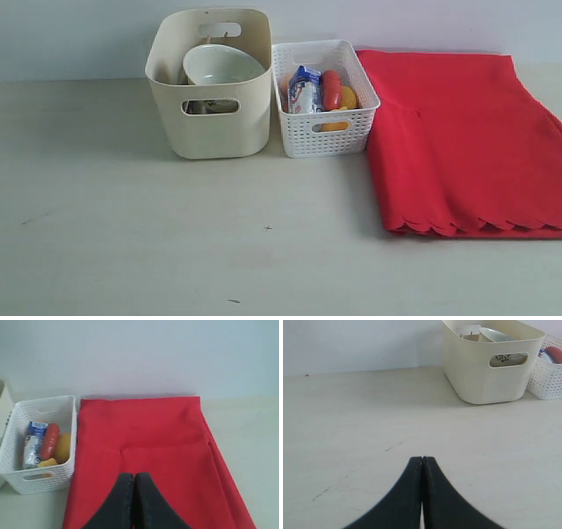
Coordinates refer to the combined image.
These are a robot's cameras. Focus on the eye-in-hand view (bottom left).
Report the depth value at the red cloth seen at (165, 461).
Estimated at 575 millimeters.
What's the difference between how far pixel (201, 378) is and how far pixel (150, 504) is from the camera?
Pixel (201, 378) is 579 millimeters farther back.
in the picture how much farther away pixel (90, 357) is than pixel (180, 527)
Something like 530 millimeters.
Of pixel (145, 392) and pixel (174, 481), which sits deeper in the scene?
Pixel (145, 392) lies farther out.
